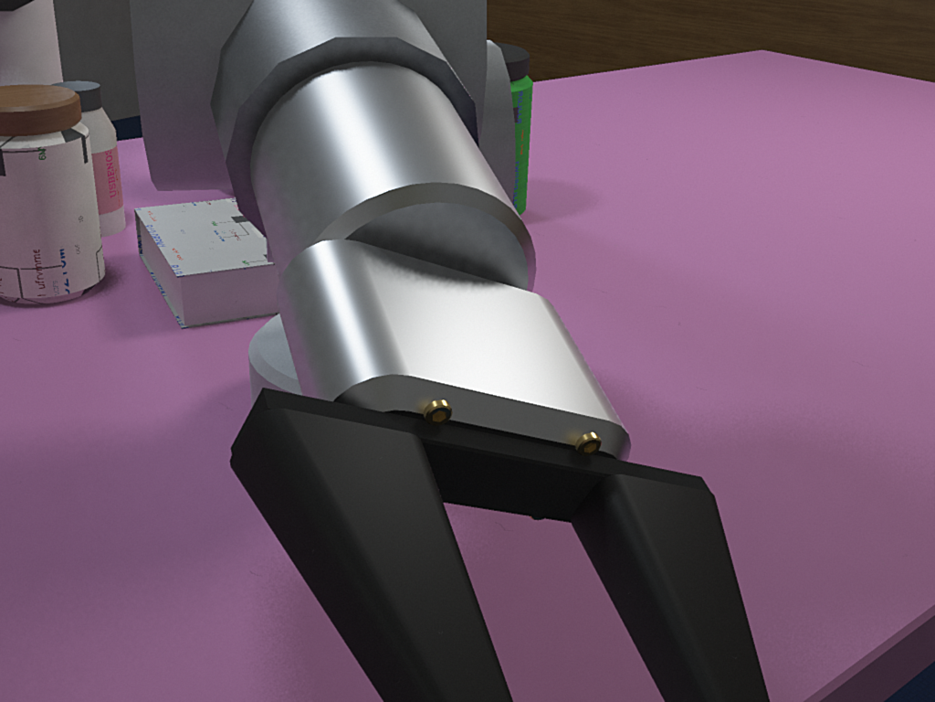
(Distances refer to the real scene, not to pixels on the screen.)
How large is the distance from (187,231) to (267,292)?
0.236 feet

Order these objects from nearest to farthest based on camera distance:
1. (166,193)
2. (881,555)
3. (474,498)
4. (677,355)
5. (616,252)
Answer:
1. (474,498)
2. (881,555)
3. (677,355)
4. (616,252)
5. (166,193)

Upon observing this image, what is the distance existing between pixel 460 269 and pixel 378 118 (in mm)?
39

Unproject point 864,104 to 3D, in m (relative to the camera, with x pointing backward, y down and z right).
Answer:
(-1.128, -0.256, 0.412)

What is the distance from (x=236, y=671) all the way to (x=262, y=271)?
27.9cm

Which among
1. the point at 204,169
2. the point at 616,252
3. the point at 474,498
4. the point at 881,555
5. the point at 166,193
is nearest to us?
the point at 474,498

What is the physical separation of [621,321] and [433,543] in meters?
0.443

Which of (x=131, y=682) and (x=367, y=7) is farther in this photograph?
(x=131, y=682)

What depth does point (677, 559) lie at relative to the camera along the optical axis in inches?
7.67

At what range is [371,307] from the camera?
201mm

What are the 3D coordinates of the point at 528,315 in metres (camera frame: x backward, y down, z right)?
(-0.230, -0.007, 0.013)

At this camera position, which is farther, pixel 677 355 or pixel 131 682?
pixel 677 355

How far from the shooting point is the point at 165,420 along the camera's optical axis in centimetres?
48.0

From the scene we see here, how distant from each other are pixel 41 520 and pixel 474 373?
0.270m

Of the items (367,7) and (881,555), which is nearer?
(367,7)

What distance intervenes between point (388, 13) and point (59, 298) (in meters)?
0.377

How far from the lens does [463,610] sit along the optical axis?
157mm

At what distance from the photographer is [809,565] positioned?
0.398 m

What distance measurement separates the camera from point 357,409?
0.595 ft

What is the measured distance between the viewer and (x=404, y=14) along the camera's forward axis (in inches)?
11.29

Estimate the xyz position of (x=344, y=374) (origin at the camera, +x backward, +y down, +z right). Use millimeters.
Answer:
(-188, 4, -21)

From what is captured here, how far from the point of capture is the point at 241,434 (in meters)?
0.177

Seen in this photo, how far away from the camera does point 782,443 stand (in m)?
0.478
